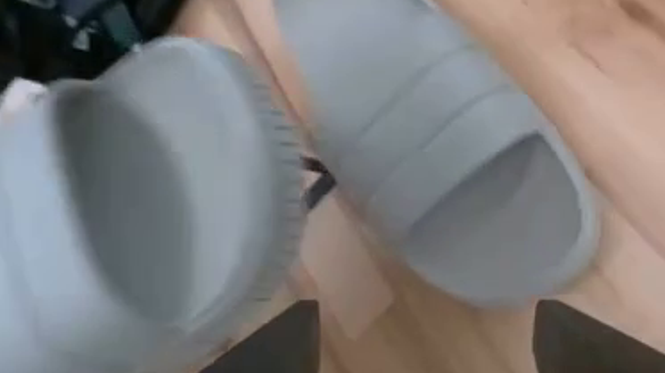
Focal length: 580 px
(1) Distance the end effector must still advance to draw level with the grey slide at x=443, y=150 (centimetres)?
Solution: approx. 15.6cm
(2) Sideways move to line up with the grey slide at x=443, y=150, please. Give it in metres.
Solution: 0.019m to the right
